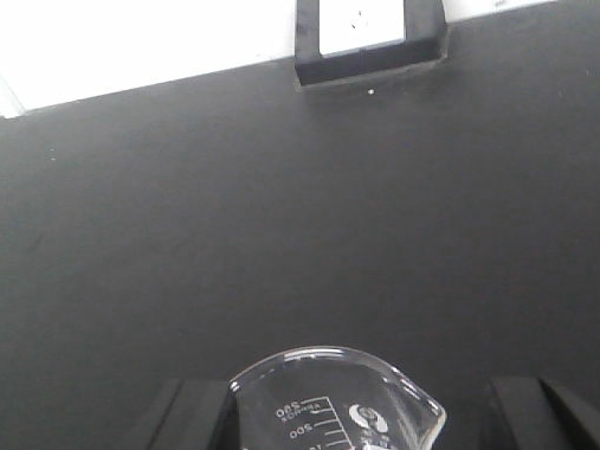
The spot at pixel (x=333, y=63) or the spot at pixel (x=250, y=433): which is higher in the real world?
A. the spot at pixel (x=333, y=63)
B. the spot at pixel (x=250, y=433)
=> B.
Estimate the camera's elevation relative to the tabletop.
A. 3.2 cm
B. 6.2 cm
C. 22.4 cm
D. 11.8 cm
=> C.
